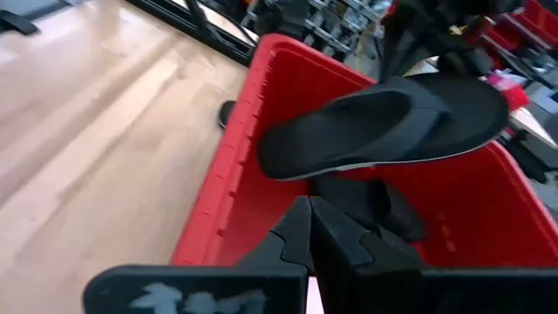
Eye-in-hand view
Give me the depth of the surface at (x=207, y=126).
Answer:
Looks like 50.3 centimetres.
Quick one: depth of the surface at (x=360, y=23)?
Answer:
Looks like 200.8 centimetres.
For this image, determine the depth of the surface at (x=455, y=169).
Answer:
I'd say 49.6 centimetres.
